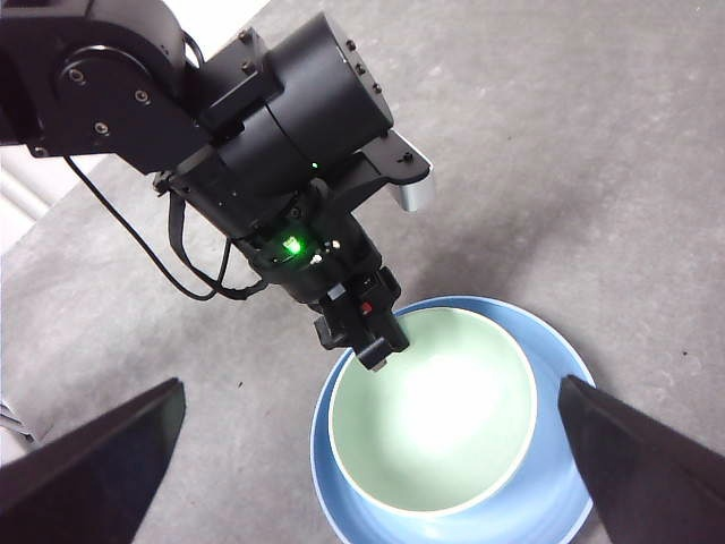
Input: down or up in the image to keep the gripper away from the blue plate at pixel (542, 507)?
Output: up
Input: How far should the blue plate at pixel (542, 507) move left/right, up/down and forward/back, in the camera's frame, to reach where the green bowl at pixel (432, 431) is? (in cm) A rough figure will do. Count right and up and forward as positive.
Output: [-6, +3, +5]
